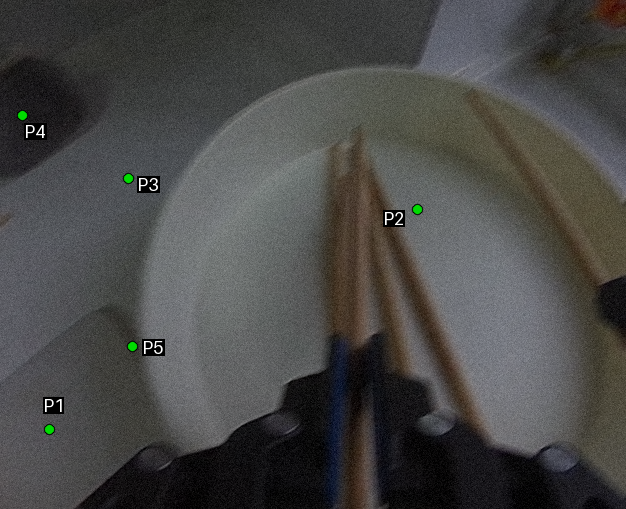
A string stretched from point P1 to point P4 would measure 22.1 centimeters.
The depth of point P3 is 27.8 centimeters.
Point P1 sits 18.2 centimeters from the camera.
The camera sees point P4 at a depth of 23.4 centimeters.
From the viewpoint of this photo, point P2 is 25.4 centimeters away.
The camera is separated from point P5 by 21.5 centimeters.
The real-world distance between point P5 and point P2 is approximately 19.6 centimeters.
